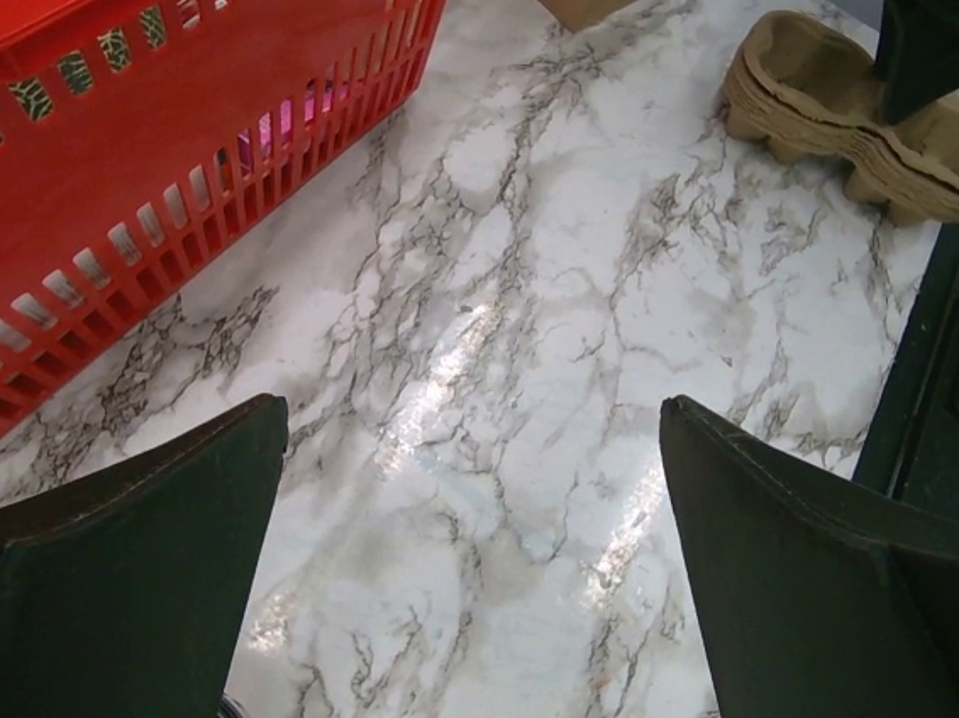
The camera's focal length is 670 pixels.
How far sideways must you move the gripper to be aligned with the basket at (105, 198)? I need it in centimeters.
Answer: 15.7 centimeters to the left
Tell me how much farther the gripper must advance to line up with the basket. I need it in centimeters.
Answer: 13.5 centimeters
